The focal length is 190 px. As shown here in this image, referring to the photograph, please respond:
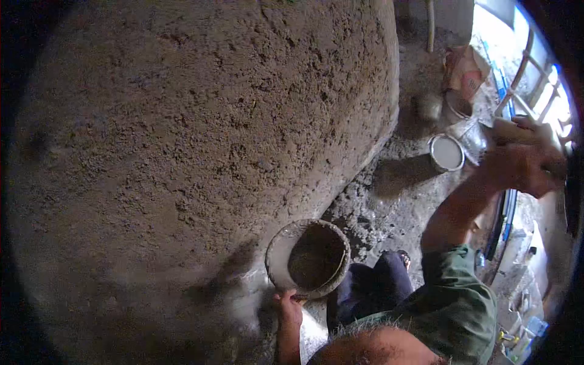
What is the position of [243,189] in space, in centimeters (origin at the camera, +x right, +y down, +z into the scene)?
(-13.7, -0.3, 52.1)

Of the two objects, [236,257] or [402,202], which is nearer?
[236,257]

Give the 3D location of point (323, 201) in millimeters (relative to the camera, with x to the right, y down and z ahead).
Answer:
(174, 64, 1047)

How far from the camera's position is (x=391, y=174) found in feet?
3.750

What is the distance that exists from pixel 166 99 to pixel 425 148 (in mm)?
1415

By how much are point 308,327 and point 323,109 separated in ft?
3.938

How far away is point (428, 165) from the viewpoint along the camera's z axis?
105.1 centimetres

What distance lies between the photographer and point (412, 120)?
3.552 ft

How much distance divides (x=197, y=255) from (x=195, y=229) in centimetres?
15.7

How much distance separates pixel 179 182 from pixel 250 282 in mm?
898

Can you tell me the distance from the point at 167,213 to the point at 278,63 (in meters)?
0.422

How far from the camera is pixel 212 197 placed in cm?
45.2

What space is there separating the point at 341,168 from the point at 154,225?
81.5cm

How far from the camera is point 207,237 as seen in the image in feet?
1.791

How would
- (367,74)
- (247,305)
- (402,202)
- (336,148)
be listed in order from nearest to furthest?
(367,74), (336,148), (247,305), (402,202)

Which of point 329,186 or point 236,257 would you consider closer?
point 236,257

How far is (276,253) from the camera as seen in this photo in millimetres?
585

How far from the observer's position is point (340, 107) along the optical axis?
571 mm

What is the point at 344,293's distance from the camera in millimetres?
614

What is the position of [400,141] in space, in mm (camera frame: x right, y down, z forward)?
(774, -350, 1146)

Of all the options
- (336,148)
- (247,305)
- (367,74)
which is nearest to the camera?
(367,74)

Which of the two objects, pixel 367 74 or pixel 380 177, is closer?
pixel 367 74

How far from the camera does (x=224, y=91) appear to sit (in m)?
0.295
